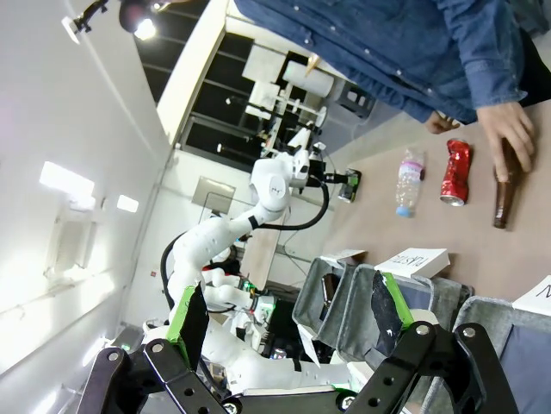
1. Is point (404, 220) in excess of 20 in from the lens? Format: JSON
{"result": true}
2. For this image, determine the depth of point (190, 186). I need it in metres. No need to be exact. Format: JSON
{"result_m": 5.35}
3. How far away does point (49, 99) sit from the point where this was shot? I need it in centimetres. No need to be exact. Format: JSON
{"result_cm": 167}
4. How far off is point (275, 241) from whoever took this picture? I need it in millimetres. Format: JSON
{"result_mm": 2047}
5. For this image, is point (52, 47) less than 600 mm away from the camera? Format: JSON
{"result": false}
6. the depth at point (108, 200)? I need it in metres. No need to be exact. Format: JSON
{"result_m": 3.31}
